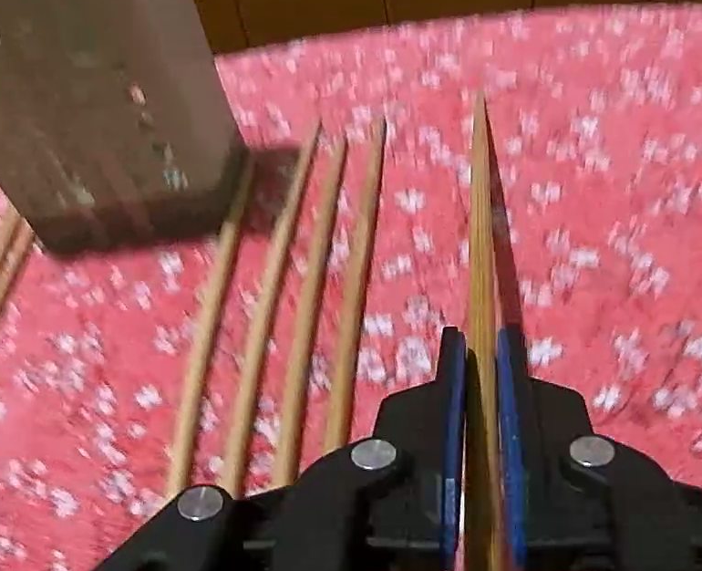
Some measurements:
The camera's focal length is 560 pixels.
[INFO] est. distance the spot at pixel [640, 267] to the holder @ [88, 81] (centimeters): 22.5
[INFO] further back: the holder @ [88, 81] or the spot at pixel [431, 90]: spot at pixel [431, 90]
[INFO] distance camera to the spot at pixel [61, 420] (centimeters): 21.0
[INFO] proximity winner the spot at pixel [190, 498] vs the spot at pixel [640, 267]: spot at pixel [190, 498]
